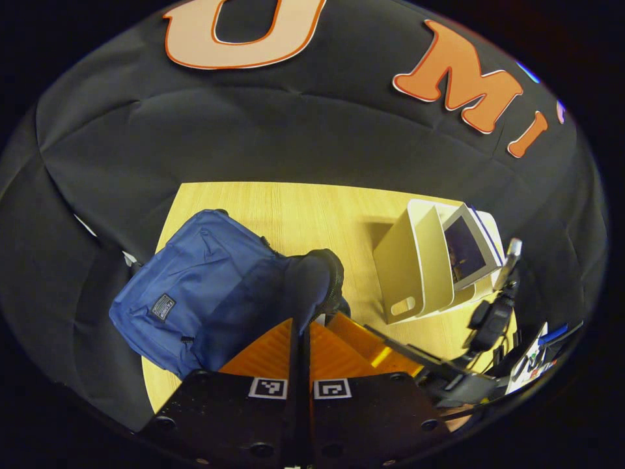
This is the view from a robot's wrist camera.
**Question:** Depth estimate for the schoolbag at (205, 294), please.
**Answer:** 29.8 cm

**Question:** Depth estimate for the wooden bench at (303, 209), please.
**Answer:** 57.2 cm

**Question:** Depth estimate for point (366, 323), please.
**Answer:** 40.3 cm

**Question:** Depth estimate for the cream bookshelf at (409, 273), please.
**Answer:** 36.5 cm

